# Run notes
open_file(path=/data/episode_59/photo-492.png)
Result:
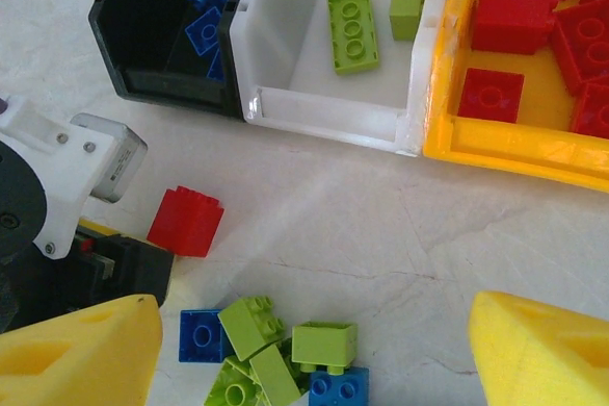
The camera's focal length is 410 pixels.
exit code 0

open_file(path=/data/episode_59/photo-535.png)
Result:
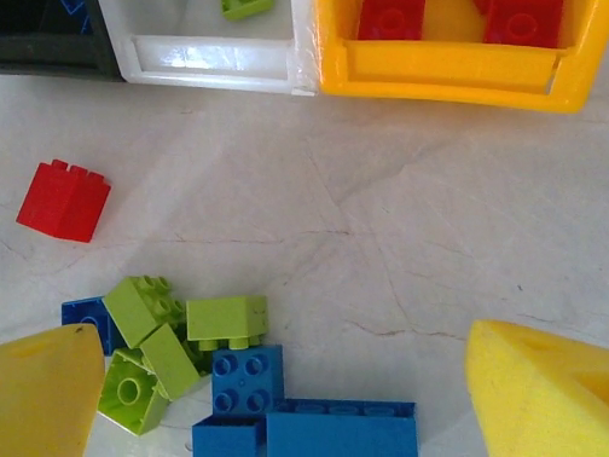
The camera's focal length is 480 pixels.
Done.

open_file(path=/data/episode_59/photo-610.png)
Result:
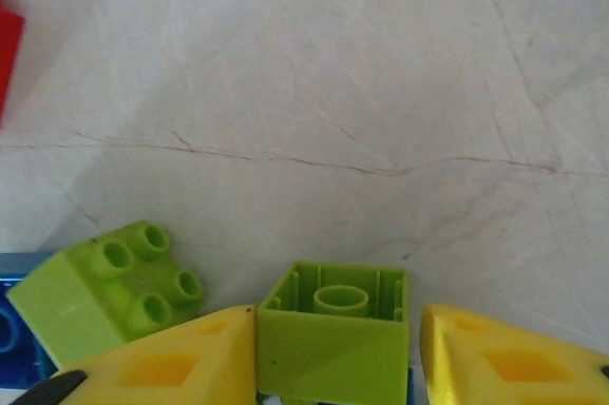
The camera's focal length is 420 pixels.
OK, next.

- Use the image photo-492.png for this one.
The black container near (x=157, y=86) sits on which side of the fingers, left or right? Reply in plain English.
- The black container near (x=157, y=86) is positioned to the gripper's left.
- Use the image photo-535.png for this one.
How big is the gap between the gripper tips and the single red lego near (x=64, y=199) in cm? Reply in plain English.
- The single red lego near (x=64, y=199) lies roughly 22 cm from the fingertips.
